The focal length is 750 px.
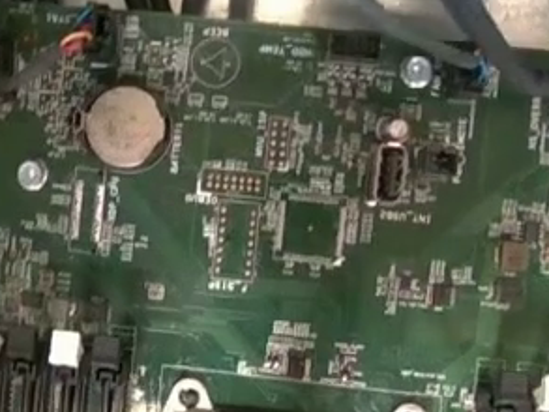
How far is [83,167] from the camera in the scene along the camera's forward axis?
0.618 ft

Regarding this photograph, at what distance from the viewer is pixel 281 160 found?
18.9cm

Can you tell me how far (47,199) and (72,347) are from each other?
1.60 inches

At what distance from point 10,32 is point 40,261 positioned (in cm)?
5.9

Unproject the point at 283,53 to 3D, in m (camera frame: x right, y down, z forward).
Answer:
(0.002, -0.039, 0.189)

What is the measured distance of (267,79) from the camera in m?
0.189

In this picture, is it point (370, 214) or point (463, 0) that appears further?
point (370, 214)

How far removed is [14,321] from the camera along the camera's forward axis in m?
0.188

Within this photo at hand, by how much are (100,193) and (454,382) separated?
0.333 feet

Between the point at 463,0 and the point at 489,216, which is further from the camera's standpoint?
the point at 489,216

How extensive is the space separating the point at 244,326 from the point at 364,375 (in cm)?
3.3

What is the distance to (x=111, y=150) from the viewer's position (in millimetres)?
183

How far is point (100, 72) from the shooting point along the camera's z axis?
0.189m

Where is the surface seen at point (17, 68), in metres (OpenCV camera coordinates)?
(-0.066, -0.035, 0.188)

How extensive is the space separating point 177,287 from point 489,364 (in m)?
0.081

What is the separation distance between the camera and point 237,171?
0.189 meters

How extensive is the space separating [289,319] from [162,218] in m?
0.041

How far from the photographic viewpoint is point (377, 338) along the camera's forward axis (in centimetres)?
18.9

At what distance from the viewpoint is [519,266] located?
0.616ft

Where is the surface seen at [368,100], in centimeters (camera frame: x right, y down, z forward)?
(2.3, -2.7, 18.9)
